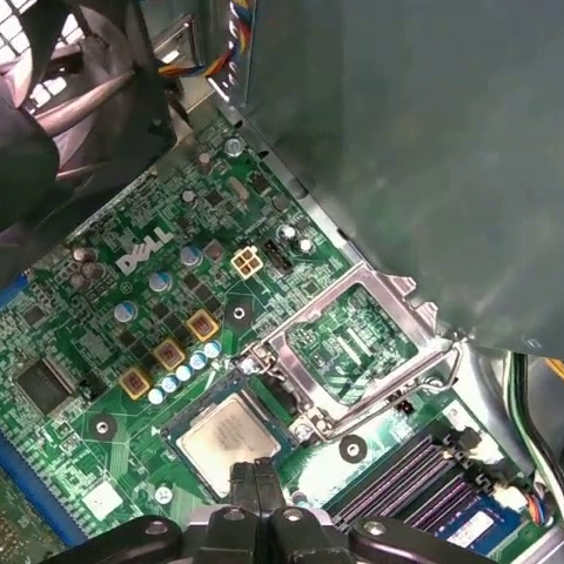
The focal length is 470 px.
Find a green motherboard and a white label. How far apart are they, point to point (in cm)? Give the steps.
Green motherboard: pixel (100, 370), depth ≈ 19.7 cm
White label: pixel (102, 499), depth ≈ 19.6 cm
Offset across the image ≈ 5.5 cm
Depth offset = 19.7 - 19.6 = 0.1 cm
Distance = √(offset across the image² + depth offset²) = √(5.5² + 0.1²) = 5.5 cm
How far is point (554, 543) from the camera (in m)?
0.198
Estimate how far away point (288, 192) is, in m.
0.200
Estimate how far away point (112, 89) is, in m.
0.114
